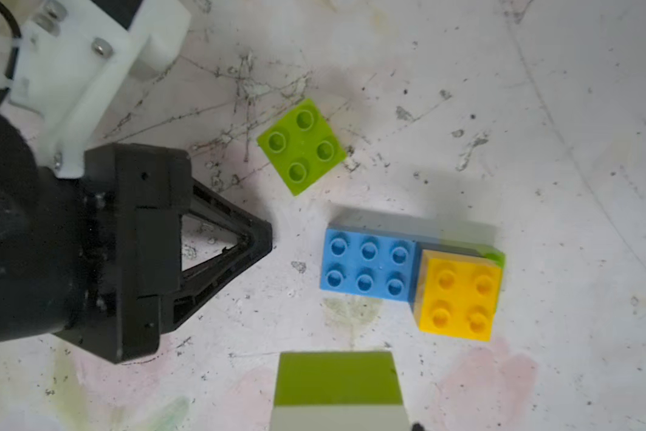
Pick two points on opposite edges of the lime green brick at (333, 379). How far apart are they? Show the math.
True size: about 3.1 cm
Edges: (276, 380), (398, 378)
Size in pixels = sqrt((398 - 276)^2 + (380 - 378)^2) = 122 px
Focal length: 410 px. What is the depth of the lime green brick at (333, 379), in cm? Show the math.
Depth = focal length * true size / size in pixels = 410 * 3.1 / 122 = 10.4 cm
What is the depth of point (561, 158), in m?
0.226
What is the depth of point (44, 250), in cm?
12.9
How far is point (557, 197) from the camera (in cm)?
22.9
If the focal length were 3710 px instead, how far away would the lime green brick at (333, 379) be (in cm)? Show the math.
Depth = focal length * true size / size in pixels = 3710 * 3.1 / 122 = 94.3 cm
